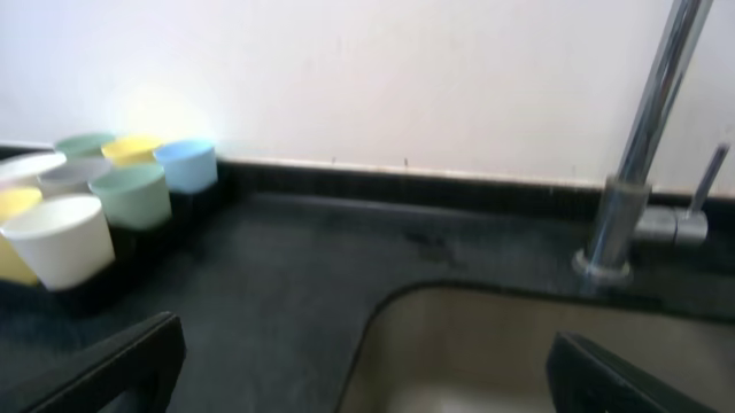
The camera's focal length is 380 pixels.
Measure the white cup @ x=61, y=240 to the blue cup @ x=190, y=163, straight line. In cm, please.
17.6 centimeters
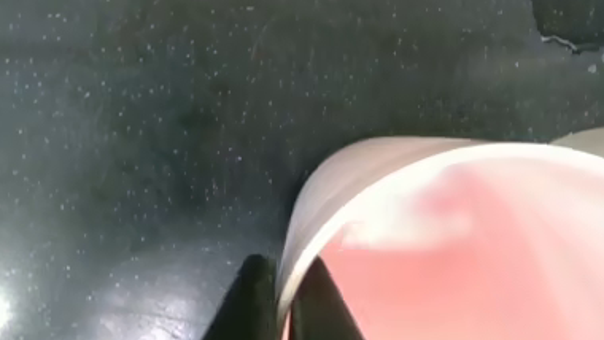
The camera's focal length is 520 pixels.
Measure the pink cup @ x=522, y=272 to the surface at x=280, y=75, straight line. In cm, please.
8.7 centimeters
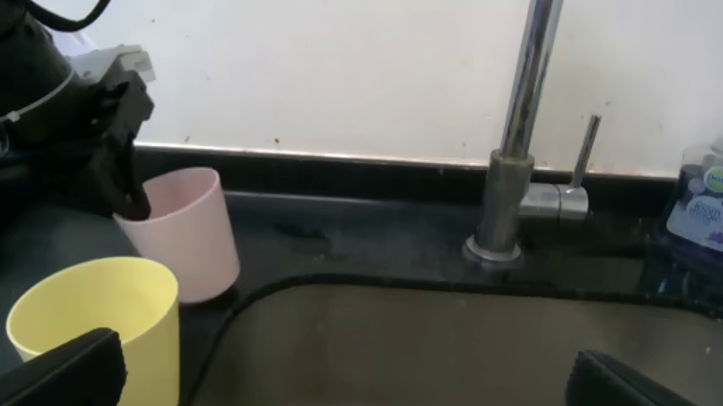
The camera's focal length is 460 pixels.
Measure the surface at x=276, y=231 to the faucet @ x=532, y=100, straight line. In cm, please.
25.8 centimeters
